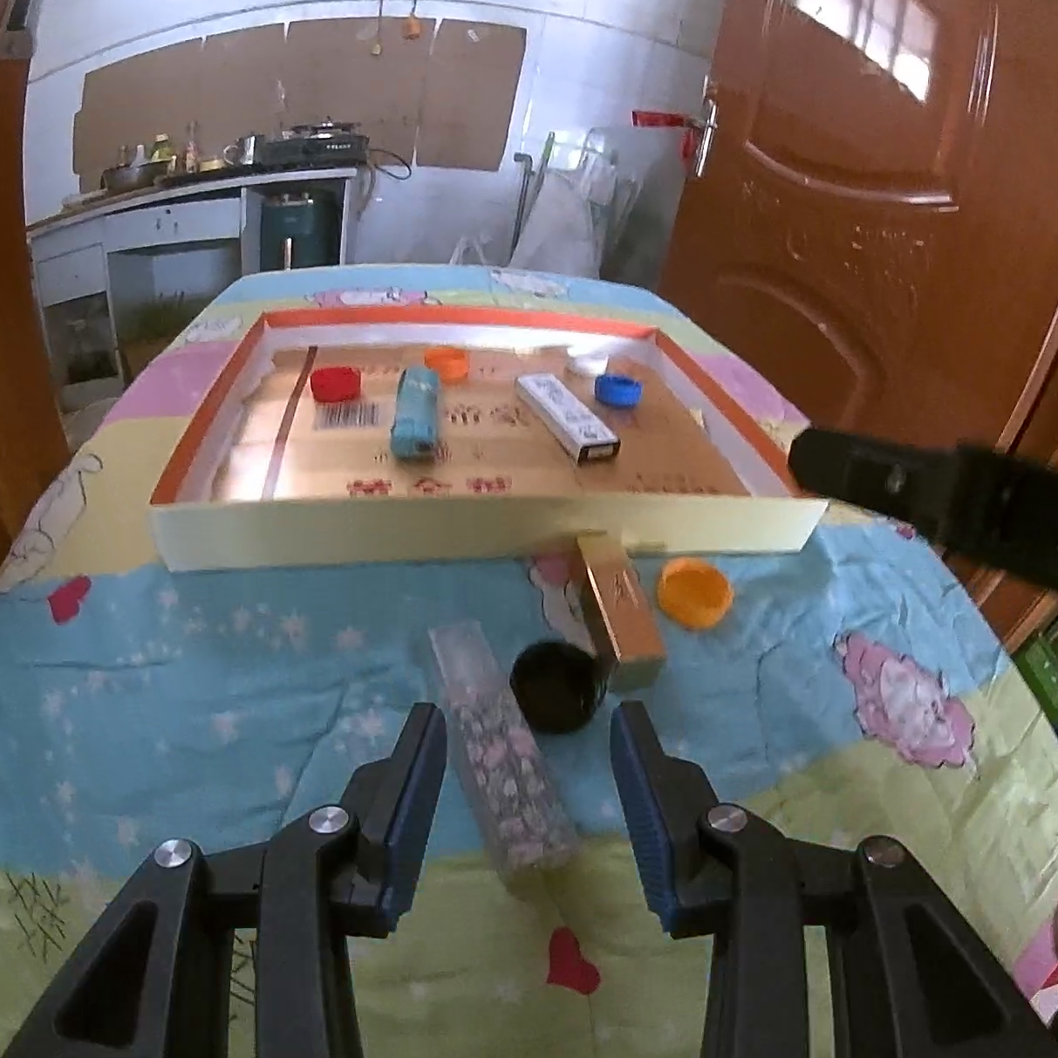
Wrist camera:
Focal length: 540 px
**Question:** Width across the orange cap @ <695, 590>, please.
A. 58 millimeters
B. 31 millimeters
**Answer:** B

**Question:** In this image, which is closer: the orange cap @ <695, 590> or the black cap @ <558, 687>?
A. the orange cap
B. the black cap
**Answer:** B

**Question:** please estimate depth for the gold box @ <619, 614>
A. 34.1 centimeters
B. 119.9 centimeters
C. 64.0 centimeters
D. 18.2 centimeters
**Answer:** D

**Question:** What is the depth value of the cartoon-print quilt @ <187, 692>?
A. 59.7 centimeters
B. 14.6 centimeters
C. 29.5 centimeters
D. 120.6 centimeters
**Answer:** B

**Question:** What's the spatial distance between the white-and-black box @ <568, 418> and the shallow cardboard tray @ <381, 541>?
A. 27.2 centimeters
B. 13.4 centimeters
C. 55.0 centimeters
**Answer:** B

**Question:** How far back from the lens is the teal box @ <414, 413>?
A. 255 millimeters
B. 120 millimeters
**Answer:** A

